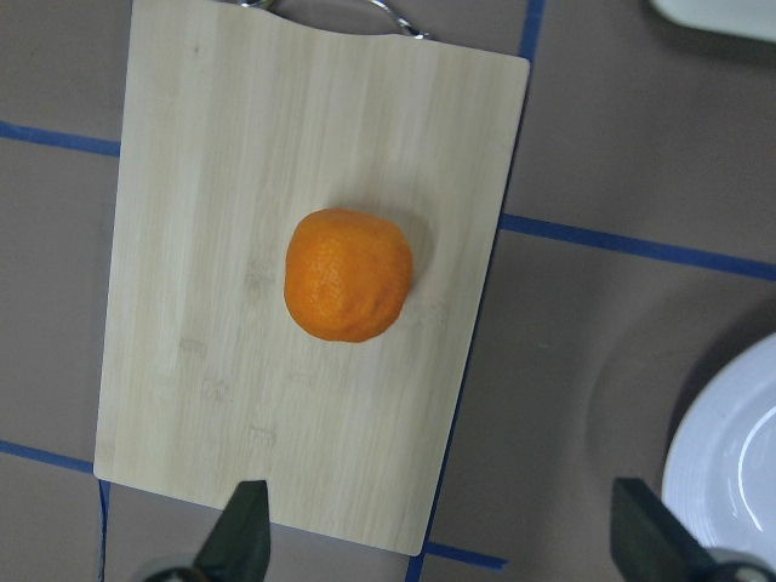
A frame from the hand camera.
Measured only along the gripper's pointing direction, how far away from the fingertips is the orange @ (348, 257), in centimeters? 12.4 cm
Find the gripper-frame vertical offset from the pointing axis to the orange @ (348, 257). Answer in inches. up: 2.5 in
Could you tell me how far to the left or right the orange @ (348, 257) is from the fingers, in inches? left: 1.3 in
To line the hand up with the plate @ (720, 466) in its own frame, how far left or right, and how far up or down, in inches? right: 7.4 in and down: 2.6 in
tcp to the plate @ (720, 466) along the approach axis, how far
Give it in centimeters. 17.4 cm
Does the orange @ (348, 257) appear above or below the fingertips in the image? above
